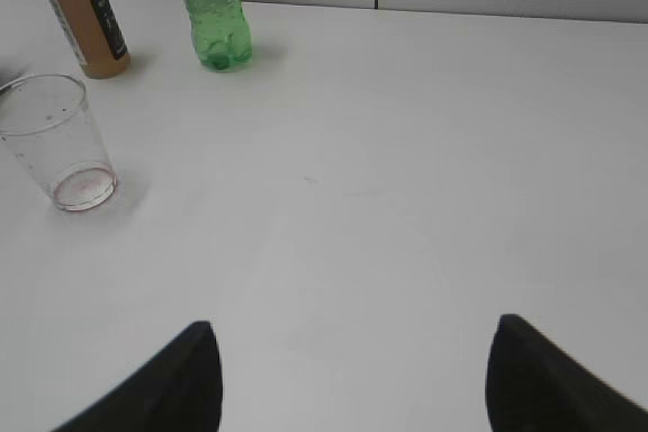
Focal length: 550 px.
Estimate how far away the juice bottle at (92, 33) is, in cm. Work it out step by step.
Real span: about 5.1 cm
Opposite edges: (70, 44), (118, 21)
Apparent span = sqrt((118 - 70)^2 + (44 - 21)^2) = 53 px
Distance = focal length * real span / apparent span = 550 * 5.1 / 53 = 52.9 cm
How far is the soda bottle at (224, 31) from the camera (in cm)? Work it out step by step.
Real span: about 5.7 cm
Opposite edges: (192, 38), (249, 26)
Apparent span = sqrt((249 - 192)^2 + (38 - 26)^2) = 58 px
Distance = focal length * real span / apparent span = 550 * 5.7 / 58 = 54.1 cm
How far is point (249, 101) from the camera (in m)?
0.548
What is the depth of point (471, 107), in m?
0.532
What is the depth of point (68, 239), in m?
0.437
